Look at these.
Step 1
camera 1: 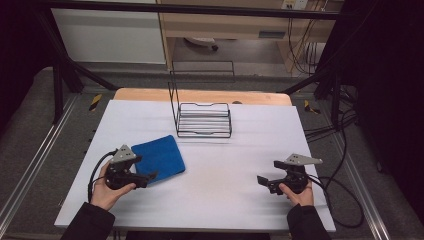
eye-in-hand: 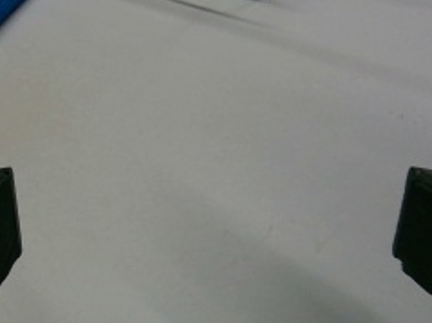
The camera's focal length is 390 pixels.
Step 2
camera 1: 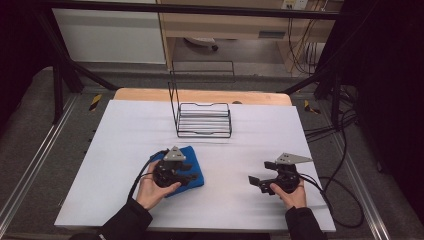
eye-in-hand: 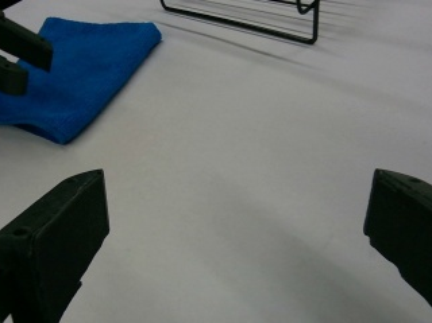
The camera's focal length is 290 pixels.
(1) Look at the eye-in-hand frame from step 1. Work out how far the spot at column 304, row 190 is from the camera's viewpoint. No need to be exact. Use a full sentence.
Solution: In camera coordinates, the spot at column 304, row 190 has a depth of 17 centimeters.
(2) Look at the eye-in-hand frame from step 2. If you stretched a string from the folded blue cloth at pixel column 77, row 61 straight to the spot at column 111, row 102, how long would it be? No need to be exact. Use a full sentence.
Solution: The folded blue cloth at pixel column 77, row 61 and the spot at column 111, row 102 are 8 centimeters apart.
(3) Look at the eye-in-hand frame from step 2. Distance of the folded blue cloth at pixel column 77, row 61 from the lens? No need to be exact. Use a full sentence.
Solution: The folded blue cloth at pixel column 77, row 61 has a depth from the camera of 29 centimeters.
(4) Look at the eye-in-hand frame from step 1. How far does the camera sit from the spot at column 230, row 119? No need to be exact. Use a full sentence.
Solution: Along the camera's viewing axis, the spot at column 230, row 119 is 19 centimeters out.
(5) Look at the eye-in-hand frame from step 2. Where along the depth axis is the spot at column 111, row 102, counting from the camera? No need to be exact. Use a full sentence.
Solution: The spot at column 111, row 102 lies at roughly 25 centimeters from the camera.
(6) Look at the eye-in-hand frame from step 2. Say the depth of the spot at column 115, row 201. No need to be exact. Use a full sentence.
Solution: Relative to the camera, the spot at column 115, row 201 sits at a depth of 19 centimeters.
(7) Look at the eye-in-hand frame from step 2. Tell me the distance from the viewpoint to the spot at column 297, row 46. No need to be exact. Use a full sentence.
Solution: The spot at column 297, row 46 sits 25 centimeters from the camera.
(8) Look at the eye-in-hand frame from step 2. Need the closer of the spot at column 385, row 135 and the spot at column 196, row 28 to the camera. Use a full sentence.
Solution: Between the spot at column 385, row 135 and the spot at column 196, row 28, the lens is nearest to the spot at column 385, row 135.
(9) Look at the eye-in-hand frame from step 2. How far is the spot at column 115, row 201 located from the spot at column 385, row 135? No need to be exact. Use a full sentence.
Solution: The vector from the spot at column 115, row 201 to the spot at column 385, row 135 has a length of 17 centimeters.
